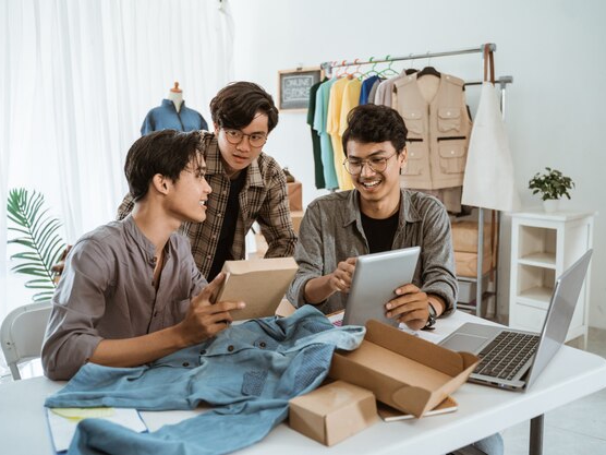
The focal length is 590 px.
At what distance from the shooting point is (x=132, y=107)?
420 centimetres

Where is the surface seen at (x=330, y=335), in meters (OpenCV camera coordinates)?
(0.06, 0.22, 1.20)

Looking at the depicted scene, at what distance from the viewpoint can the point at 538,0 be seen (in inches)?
151

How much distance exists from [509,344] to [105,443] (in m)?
0.97

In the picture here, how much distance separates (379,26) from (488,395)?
3962 millimetres

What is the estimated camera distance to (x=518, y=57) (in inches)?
156

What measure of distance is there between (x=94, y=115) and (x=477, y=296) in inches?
109

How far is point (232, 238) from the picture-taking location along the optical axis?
95.4 inches

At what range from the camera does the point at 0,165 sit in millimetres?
3293

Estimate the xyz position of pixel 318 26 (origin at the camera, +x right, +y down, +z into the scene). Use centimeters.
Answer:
(14, -172, 510)

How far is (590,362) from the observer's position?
4.41 ft

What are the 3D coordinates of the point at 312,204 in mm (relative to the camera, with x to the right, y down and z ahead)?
(32, -80, 2079)

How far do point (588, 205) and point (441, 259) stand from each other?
2.36 meters

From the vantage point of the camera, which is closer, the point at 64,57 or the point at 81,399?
the point at 81,399

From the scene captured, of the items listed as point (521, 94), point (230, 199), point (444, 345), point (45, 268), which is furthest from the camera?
point (521, 94)

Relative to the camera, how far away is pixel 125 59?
13.5 ft

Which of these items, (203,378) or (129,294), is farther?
(129,294)

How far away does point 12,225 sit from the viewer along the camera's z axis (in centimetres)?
344

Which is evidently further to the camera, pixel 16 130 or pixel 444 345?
pixel 16 130

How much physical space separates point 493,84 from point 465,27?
679 mm

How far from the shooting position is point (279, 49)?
5.41 metres

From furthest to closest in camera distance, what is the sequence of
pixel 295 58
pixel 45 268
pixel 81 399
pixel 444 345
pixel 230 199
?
pixel 295 58
pixel 45 268
pixel 230 199
pixel 444 345
pixel 81 399

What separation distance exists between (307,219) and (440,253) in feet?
1.51
